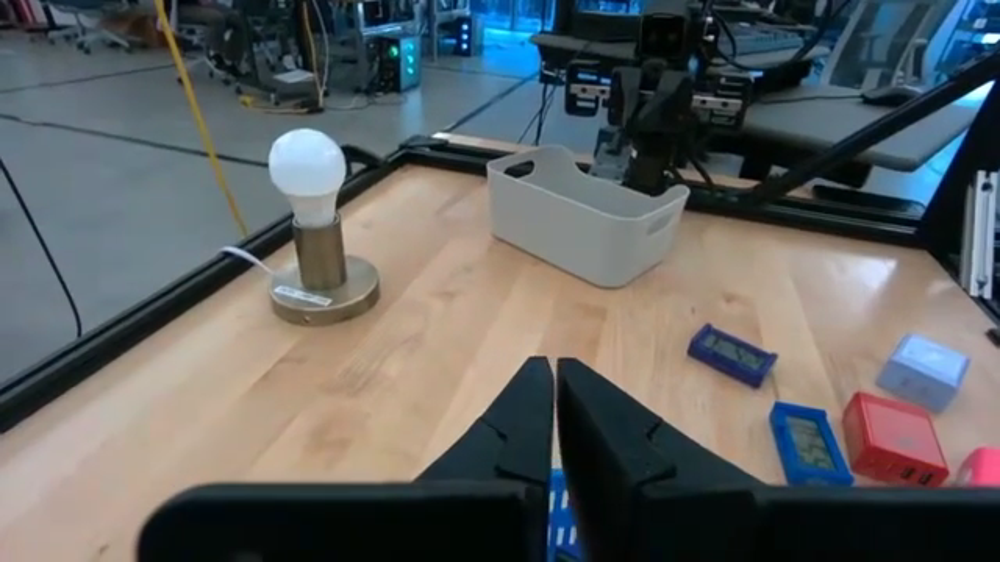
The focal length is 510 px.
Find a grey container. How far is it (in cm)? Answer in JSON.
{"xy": [585, 224], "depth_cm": 49.3}
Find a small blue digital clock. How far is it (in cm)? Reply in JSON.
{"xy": [814, 465], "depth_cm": 32.1}
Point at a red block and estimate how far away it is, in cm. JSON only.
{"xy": [894, 447], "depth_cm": 31.9}
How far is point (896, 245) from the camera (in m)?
0.657
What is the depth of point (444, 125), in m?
3.948
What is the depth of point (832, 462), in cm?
32.4
